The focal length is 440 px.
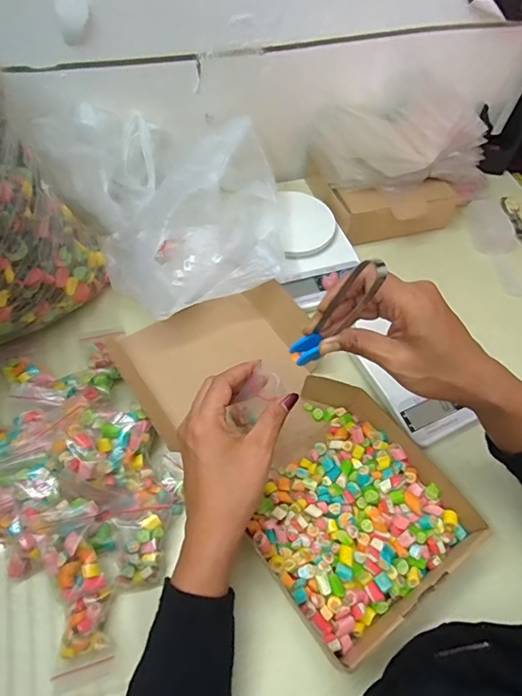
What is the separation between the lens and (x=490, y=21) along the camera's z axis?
1.793ft

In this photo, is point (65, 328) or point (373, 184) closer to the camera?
point (65, 328)

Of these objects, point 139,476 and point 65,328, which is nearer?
point 139,476

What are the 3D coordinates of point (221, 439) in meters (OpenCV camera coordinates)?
(-0.029, 0.068, 0.326)

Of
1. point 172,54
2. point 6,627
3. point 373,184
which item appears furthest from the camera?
point 373,184

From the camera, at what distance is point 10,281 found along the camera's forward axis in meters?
0.392

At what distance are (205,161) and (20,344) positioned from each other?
281 mm

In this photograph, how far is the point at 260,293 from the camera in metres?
0.509

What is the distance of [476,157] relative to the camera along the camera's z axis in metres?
0.579

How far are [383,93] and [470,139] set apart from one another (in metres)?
0.133

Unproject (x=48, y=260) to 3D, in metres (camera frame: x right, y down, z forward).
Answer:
(-0.207, -0.086, 0.430)

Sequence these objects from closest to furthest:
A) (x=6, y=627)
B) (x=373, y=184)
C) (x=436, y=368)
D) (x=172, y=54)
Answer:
(x=436, y=368) < (x=6, y=627) < (x=172, y=54) < (x=373, y=184)

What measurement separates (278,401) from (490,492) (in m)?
0.234

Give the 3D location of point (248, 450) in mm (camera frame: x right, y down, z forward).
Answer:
(-9, 76, 328)

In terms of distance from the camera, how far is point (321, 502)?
0.405 metres

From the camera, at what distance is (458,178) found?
59.4cm

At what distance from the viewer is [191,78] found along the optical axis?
51.2cm

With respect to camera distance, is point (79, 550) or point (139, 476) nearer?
point (79, 550)

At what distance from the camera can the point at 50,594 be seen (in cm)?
36.9

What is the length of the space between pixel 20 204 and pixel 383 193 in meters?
0.416

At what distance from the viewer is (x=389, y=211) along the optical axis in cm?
55.9

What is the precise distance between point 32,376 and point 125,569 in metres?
0.218

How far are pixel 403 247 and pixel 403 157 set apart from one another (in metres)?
0.112
